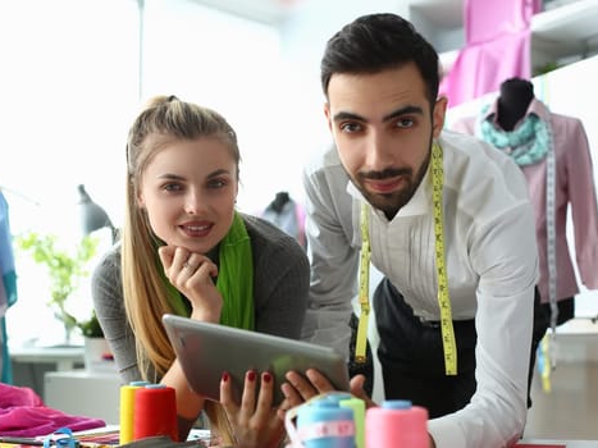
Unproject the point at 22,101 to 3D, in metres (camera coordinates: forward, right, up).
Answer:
(4.16, -1.34, 0.59)

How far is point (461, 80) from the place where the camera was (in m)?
4.07

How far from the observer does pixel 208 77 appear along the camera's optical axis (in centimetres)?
501

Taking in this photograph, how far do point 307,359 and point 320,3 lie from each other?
13.9 ft

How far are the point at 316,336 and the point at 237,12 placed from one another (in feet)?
11.9

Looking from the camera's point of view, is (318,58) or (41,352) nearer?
(41,352)

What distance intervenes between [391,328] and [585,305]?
175 centimetres

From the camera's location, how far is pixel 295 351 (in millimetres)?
1122

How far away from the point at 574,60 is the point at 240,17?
2105 mm

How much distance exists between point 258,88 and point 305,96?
394 mm

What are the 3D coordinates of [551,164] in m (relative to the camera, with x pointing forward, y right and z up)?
(3.11, 0.91, 0.22)

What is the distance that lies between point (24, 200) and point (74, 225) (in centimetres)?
45

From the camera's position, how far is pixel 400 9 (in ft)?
15.1

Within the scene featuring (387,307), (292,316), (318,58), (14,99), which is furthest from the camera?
(318,58)

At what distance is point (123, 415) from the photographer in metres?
1.32

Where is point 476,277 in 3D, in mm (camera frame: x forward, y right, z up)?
(1775, 367, -110)

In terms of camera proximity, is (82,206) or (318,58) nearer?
(82,206)

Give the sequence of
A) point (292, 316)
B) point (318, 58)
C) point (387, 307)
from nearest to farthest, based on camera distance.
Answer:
point (292, 316) → point (387, 307) → point (318, 58)

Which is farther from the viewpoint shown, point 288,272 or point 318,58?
point 318,58

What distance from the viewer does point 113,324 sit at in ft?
6.04

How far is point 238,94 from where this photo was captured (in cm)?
518

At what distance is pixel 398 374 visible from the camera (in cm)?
218

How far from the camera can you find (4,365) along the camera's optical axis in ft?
11.3
